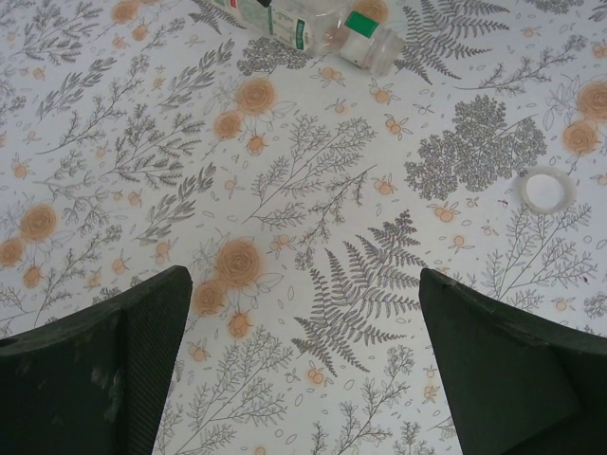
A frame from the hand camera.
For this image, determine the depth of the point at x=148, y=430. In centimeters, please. It's about 11.4cm away.
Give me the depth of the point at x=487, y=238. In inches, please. The camera is 12.9in from the point at x=487, y=238.
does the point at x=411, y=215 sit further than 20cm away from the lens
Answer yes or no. Yes
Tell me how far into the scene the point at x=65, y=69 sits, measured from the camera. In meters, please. 0.420m or so.
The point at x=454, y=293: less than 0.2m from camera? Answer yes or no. Yes
